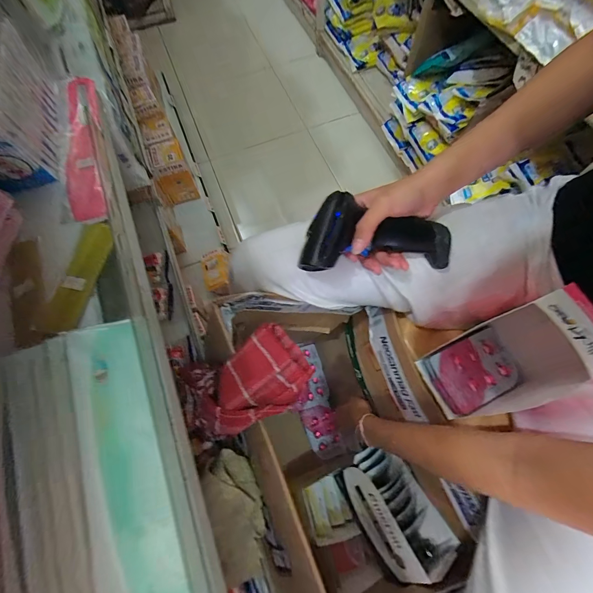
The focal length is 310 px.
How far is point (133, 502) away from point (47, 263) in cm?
24.1

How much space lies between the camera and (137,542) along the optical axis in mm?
217

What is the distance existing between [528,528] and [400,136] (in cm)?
111.8

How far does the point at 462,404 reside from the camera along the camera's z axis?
1.327 feet

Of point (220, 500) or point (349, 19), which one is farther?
point (349, 19)

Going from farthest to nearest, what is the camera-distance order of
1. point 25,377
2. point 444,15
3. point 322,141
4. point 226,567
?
point 322,141, point 444,15, point 226,567, point 25,377

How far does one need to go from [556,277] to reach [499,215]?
0.324 ft

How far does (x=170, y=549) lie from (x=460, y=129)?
1021 millimetres

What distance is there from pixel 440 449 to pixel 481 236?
0.252 metres

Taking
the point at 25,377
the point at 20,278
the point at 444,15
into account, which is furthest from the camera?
the point at 444,15

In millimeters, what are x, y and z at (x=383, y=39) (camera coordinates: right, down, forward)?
(324, -955, 1169)

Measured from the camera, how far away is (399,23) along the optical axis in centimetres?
109.3

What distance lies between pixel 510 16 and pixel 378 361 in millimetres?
682

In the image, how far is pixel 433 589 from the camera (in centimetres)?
42.1

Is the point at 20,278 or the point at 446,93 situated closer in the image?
the point at 20,278

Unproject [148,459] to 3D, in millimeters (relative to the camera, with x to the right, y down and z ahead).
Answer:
(-112, 123, 237)

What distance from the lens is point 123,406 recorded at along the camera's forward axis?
0.248 meters

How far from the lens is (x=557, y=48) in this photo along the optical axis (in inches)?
21.15

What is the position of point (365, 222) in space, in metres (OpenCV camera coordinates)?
(0.071, -0.076, 0.319)

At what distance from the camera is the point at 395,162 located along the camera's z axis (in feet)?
4.186

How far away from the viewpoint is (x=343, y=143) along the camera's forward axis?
1.265 meters

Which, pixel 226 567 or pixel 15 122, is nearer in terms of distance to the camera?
pixel 15 122

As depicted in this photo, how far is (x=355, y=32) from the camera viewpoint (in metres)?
1.288
